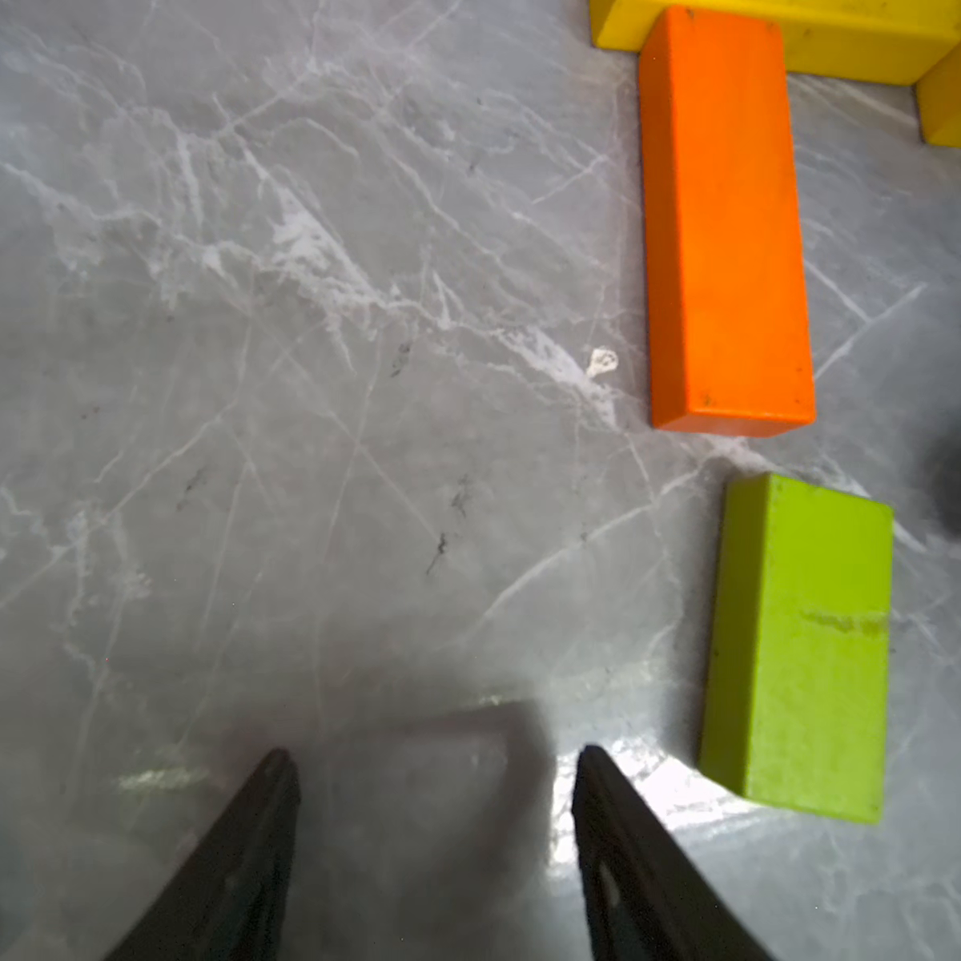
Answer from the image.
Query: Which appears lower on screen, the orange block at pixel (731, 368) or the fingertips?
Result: The fingertips
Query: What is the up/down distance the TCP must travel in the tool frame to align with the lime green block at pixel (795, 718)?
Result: Up by 3 millimeters
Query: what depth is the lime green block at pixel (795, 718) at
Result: 101 millimeters
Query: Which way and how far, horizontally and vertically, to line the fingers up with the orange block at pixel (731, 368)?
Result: Right by 59 millimeters, up by 56 millimeters
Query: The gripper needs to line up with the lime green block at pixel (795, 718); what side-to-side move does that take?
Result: Right by 67 millimeters
